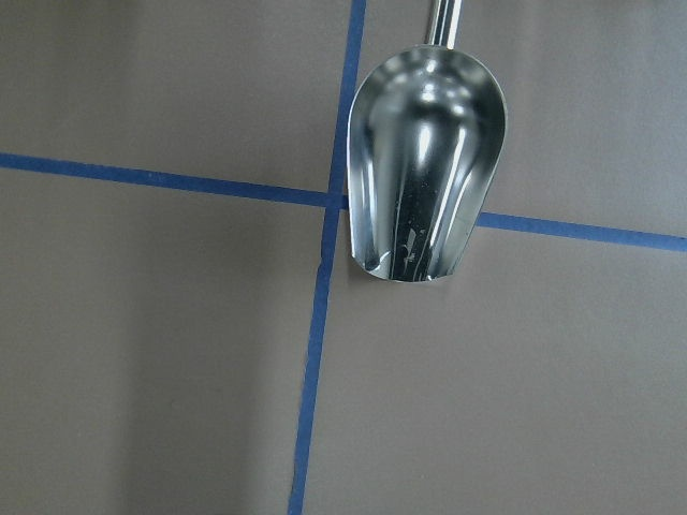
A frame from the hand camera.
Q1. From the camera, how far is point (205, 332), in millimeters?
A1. 339 millimeters.

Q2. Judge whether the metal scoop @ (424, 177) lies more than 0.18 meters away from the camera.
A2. Yes.

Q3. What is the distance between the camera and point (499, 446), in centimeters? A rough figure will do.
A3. 34 centimeters.

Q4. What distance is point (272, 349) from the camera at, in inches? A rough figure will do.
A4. 13 inches.

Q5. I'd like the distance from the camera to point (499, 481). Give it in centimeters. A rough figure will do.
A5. 34 centimeters.

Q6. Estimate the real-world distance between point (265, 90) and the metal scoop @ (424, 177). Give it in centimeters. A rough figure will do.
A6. 13 centimeters.

